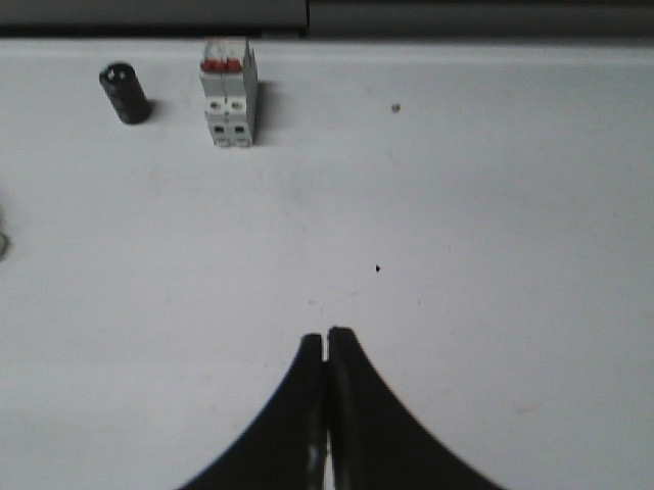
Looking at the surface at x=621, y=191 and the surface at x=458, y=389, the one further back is the surface at x=621, y=191.
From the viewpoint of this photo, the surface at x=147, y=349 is 36.0 cm away.
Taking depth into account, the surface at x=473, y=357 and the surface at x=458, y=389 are 2.6 cm apart.
